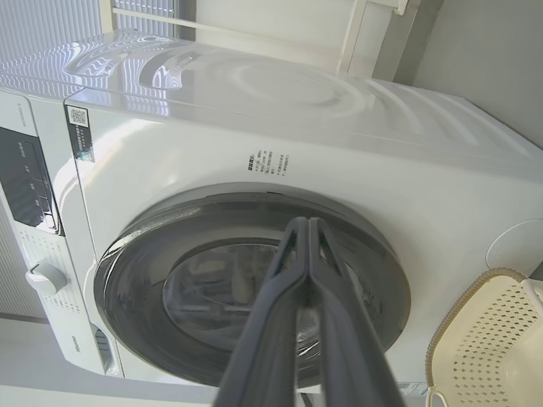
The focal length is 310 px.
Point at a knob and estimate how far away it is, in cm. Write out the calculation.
Pixel: (46, 278)
Opposite edges: (34, 265), (58, 291)
Size in pixels = √((58 − 34)² + (291 − 265)²) = 35 px
Real size ≈ 5.2 cm
Depth = focal length × real size / size in pixels = 310 × 5.2 / 35 = 46.1 cm
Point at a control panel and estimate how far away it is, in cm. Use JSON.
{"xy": [20, 175], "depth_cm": 37.3}
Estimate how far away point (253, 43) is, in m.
1.055
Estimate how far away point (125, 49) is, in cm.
51.4
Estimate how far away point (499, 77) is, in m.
0.657
